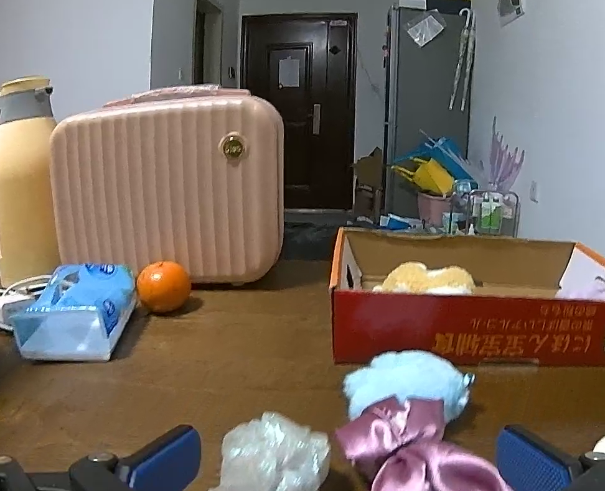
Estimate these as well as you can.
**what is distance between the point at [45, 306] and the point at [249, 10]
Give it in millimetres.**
Somewhere around 4828 millimetres.

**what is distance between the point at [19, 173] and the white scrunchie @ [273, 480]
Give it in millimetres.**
Somewhere around 573 millimetres.

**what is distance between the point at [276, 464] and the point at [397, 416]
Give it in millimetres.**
Somewhere around 78 millimetres.

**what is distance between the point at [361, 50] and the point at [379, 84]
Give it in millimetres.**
Somewhere around 413 millimetres.

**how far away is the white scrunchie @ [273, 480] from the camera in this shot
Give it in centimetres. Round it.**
Roughly 21 centimetres.

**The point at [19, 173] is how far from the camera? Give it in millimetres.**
It's roughly 566 millimetres from the lens.

